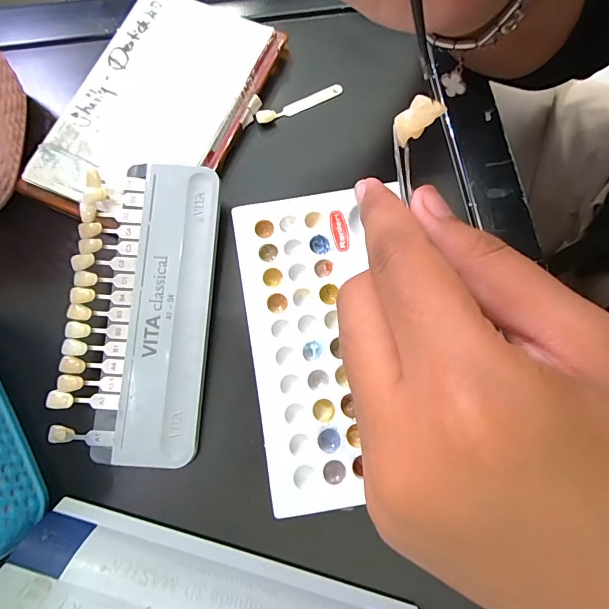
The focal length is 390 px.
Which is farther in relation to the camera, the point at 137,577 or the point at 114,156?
the point at 114,156

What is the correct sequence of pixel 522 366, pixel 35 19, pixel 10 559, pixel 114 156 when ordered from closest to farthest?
pixel 522 366 < pixel 10 559 < pixel 114 156 < pixel 35 19

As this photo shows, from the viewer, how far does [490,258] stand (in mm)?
96

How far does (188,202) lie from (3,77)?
0.12 m

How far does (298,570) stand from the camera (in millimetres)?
171

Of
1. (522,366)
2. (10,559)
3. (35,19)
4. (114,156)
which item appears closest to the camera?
(522,366)

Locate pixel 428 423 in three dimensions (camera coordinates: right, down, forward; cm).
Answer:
(2.3, 2.2, 7.2)

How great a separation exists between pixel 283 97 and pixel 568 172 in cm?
27.7

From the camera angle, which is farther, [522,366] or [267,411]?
[267,411]

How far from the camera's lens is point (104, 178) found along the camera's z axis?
0.660 feet

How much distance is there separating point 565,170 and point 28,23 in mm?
434

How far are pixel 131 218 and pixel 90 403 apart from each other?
0.305ft

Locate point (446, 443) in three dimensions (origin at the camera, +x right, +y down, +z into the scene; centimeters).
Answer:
(2.5, 2.5, 6.9)

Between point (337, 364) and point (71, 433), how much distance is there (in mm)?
131

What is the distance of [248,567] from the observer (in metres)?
0.17

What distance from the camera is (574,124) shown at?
351 mm

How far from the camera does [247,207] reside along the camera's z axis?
206 millimetres

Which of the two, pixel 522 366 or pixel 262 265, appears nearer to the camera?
pixel 522 366

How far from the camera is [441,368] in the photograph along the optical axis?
7.3 cm

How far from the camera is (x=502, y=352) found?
2.86 inches

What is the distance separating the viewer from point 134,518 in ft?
0.58

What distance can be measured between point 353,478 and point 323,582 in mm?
45

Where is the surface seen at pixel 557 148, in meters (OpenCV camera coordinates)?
(0.231, -0.143, 0.356)
